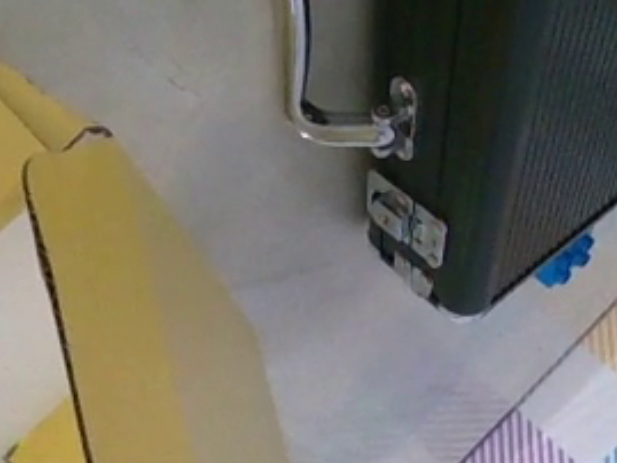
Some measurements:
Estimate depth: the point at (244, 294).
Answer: 36.9cm
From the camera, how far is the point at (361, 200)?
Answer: 38.9cm
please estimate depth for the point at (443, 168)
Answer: 31.3cm
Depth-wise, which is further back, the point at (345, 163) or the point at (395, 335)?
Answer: the point at (395, 335)
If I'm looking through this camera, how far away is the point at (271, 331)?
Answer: 40.5cm
